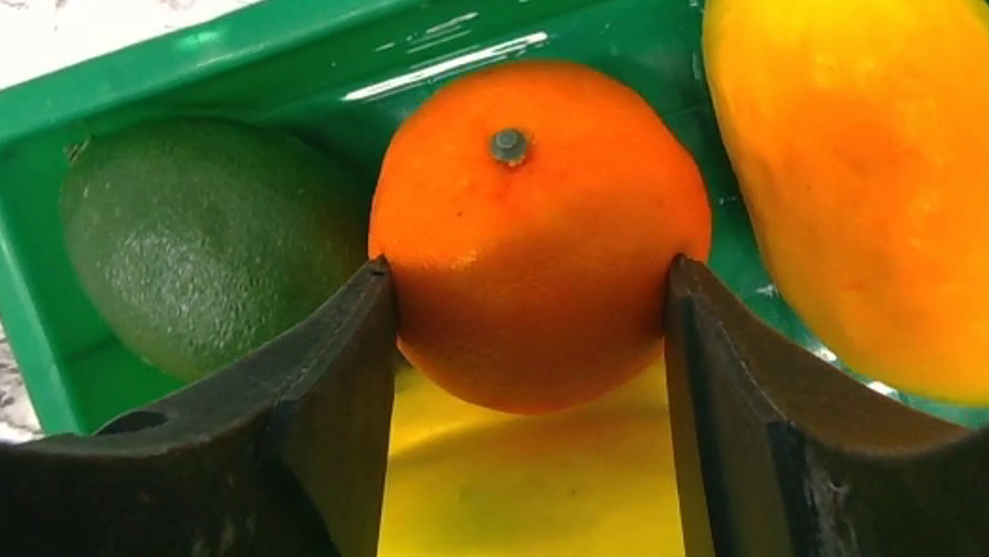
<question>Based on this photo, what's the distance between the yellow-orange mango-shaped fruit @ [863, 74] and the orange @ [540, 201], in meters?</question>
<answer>Approximately 0.067 m.</answer>
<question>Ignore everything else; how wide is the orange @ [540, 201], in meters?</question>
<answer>Around 0.064 m, I'd say.</answer>
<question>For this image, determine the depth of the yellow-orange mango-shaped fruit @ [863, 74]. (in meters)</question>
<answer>0.142 m, roughly.</answer>
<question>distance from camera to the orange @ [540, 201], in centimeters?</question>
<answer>That's 13.2 cm.</answer>
